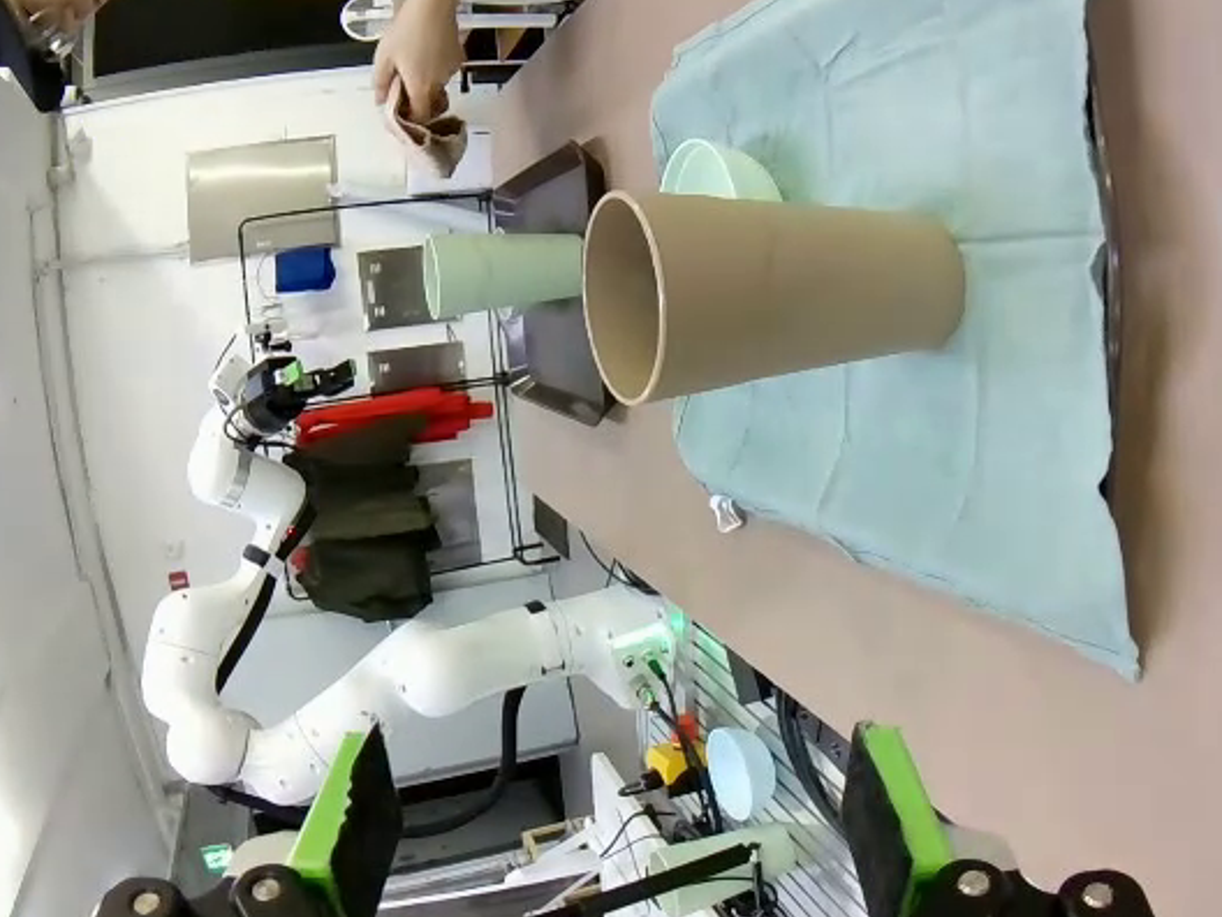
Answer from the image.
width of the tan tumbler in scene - 69mm
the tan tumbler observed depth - 298mm
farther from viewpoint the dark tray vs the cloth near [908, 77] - the dark tray
